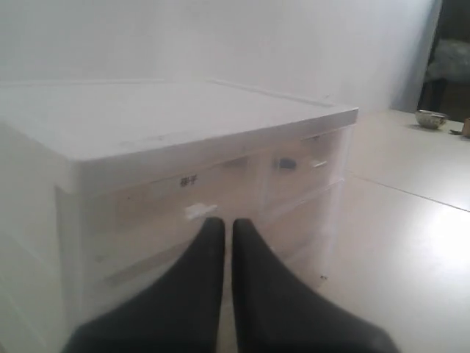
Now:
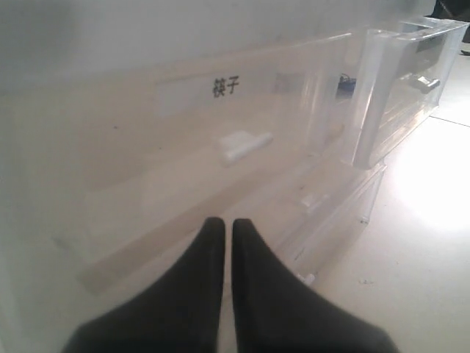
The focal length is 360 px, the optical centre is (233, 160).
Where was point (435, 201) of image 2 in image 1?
[382, 264]
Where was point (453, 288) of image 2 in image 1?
hidden
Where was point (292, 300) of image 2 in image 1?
on the gripper
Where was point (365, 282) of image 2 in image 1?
hidden
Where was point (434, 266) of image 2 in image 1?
[365, 315]
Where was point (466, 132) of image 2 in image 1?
[428, 209]
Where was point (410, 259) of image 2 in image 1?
[348, 308]
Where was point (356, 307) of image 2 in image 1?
hidden
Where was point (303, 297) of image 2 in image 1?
on the gripper
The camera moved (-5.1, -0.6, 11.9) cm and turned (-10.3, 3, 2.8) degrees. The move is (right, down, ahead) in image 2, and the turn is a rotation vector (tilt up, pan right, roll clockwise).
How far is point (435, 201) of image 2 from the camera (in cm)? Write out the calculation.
Match in image 1: (382, 264)
Lens distortion: small
Without the rotation = (382, 264) rotated by (10.3, -3, -2.8) degrees = (359, 189)
Shift in x = 359 - 435 = -76 px
Pixels from centre = 359 - 233 = 126 px
Depth = (focal length * move right - pixels from centre * move ahead) / shift = (360 * (-5.1) - 126 * 11.9) / (-76) = (-1836 - 1499.4) / (-76) = -3335.4 / (-76) = 43.9 cm
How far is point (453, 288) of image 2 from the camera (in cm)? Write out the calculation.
Match in image 1: hidden, so can't triangulate
Depth ≈ 32.7 cm
